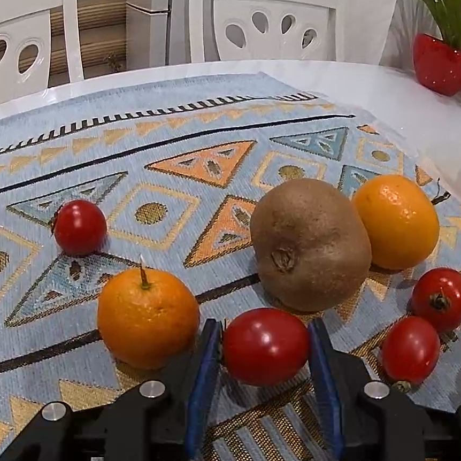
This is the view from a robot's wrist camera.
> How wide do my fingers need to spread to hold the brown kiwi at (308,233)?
That'd be about 2.0 inches.
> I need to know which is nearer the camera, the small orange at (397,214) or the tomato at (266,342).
That's the tomato.
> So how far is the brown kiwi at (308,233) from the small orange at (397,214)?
2.3 inches
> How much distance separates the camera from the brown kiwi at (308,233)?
I'd say 5.2 inches.
